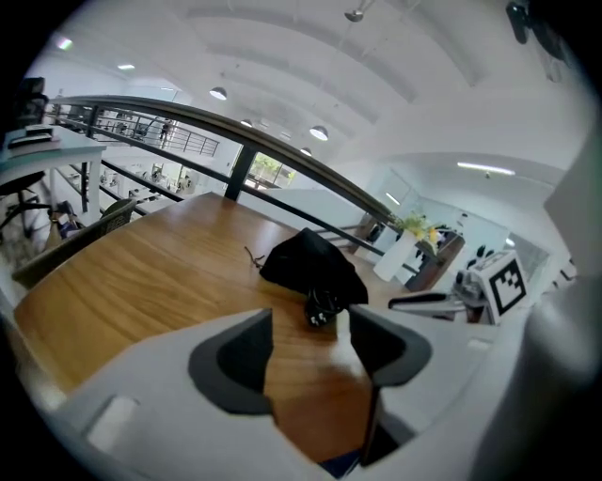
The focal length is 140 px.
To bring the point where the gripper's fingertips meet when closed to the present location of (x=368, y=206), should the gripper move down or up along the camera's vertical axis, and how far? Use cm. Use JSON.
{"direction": "up", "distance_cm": 23.0}

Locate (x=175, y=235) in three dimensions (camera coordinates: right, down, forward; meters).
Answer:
(-0.260, -0.008, 0.225)

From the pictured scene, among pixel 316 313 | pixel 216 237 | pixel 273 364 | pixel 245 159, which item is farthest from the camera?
pixel 245 159

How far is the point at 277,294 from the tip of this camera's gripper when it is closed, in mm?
168

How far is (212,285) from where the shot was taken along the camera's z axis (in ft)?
0.641

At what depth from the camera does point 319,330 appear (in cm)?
23.0

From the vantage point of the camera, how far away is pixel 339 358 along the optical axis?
193mm

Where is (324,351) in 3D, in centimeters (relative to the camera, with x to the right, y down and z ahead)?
(3.1, 18.3, 19.5)

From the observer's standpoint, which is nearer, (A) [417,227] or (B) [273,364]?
(B) [273,364]

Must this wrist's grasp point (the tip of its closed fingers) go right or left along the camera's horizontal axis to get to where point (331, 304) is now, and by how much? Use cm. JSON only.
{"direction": "right", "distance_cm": 4.0}

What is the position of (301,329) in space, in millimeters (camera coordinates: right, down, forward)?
(-7, 151, 215)

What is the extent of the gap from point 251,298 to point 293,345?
3.98 inches

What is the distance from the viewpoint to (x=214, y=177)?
0.555 m

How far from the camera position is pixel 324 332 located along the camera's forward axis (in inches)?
9.12

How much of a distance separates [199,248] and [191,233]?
52mm

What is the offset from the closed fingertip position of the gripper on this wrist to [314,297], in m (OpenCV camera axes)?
(0.008, 0.054, 0.141)

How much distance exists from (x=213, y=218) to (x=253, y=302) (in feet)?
0.906

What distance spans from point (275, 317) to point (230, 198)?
1.848 feet

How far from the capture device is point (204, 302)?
0.164 m

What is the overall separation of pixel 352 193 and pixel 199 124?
31.11 inches

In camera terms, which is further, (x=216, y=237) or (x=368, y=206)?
(x=368, y=206)

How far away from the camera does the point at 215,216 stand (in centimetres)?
37.0

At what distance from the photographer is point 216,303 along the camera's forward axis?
17.5 centimetres

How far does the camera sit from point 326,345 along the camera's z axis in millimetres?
208

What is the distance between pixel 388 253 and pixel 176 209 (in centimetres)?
82.9

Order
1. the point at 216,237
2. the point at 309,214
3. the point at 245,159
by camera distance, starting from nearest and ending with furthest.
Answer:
the point at 216,237
the point at 245,159
the point at 309,214

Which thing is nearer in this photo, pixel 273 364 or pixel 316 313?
pixel 273 364
